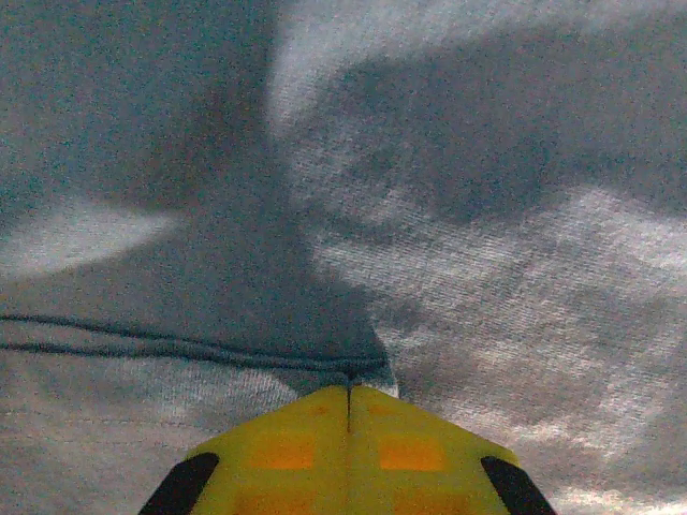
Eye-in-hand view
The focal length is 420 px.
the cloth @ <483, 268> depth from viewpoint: 0.085 metres
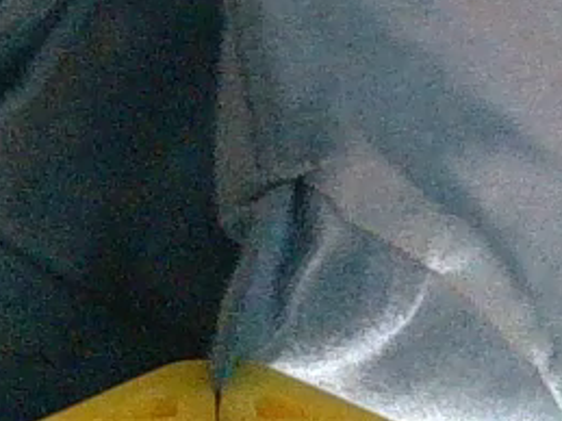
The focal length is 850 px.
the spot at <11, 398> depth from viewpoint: 0.151 metres
